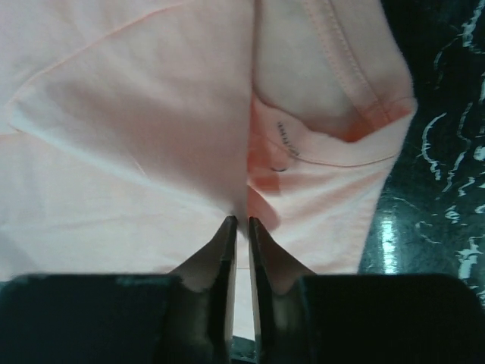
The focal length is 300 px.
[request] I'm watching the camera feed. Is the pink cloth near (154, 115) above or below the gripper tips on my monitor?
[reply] above
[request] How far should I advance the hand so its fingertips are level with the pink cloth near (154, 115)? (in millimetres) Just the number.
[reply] 78
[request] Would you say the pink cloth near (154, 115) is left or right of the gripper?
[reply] left
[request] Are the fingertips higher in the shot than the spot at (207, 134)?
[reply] no
